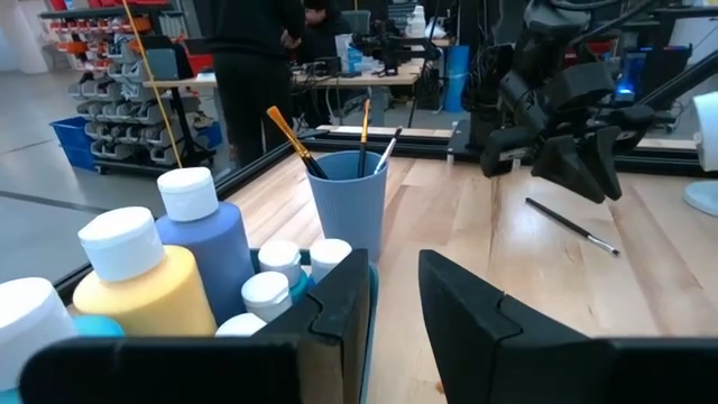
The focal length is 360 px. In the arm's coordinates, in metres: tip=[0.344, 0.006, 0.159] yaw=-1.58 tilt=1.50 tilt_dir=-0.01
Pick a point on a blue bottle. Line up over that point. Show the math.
Blue bottle: at (200, 225)
Where the gripper would land: below the image
Offset right in the image: about -0.100 m
Offset up in the image: about 0.086 m
Image right, in the arm's axes = (cos(yaw), sin(yaw)) = (cos(-1.58), sin(-1.58)) = (-0.009, -1.000)
Image up, in the arm's axes = (-sin(yaw), cos(yaw)) = (1.000, -0.009)
Move = offset right * image right + offset up * image up = -0.100 * (-0.009, -1.000) + 0.086 * (1.000, -0.009) = (0.087, 0.099) m
New position = tip + move = (0.344, 0.006) + (0.087, 0.099) = (0.431, 0.105) m
Length of the move = sqrt(0.087^2 + 0.099^2) = 0.132 m
Already lined up (within 0.02 m)? 0.132 >= 0.02, so no
